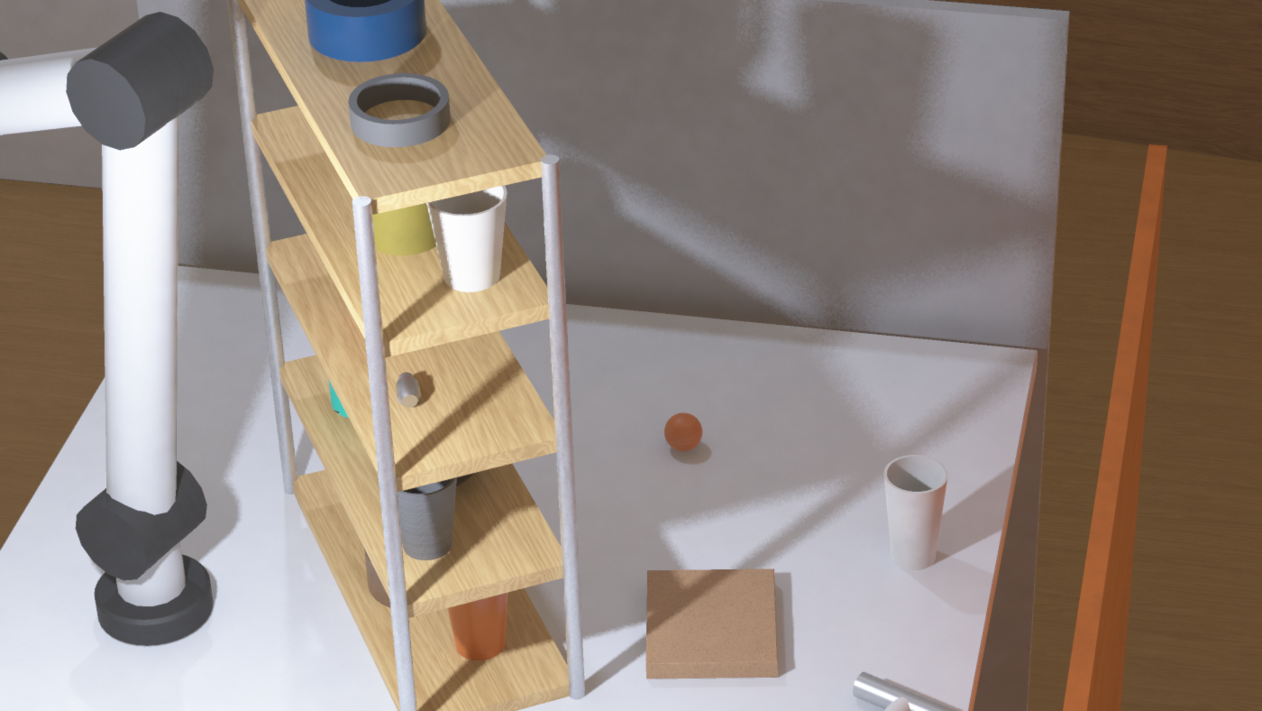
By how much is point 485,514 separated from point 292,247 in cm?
36.3

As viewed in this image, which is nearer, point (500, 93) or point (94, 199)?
point (500, 93)

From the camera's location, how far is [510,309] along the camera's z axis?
284.5cm

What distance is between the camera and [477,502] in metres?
3.113

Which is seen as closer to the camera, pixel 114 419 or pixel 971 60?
pixel 114 419

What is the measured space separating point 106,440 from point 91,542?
12.7cm

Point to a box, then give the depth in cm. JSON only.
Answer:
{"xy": [711, 623], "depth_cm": 317.9}

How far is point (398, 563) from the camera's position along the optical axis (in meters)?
2.942

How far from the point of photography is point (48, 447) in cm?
501.1

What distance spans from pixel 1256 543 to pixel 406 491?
2052 mm

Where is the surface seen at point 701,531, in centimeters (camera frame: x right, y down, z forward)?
(7.6, 18.9, 333.6)

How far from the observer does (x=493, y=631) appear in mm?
3129

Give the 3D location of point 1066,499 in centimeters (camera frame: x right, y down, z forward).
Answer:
(67.7, 22.3, 482.6)

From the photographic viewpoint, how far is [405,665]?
301.3 centimetres

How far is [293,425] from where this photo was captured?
3516mm

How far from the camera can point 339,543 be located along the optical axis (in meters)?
3.312

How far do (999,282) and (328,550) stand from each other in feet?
2.789

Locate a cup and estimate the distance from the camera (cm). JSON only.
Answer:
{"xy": [470, 237], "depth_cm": 282.8}

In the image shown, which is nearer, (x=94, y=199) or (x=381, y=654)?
(x=381, y=654)
